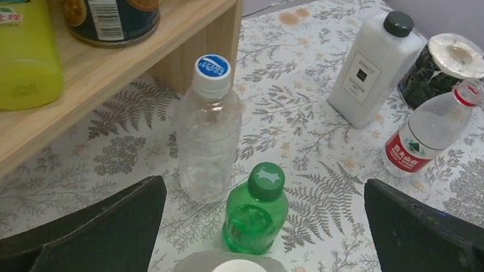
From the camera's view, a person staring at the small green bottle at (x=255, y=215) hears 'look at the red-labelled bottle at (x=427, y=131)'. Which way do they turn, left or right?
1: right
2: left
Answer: 1: right
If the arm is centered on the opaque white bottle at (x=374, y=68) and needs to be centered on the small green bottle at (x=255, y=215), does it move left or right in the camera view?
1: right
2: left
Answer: 2: left
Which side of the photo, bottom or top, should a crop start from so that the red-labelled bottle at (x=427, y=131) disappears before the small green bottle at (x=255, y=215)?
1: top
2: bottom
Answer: 1: top
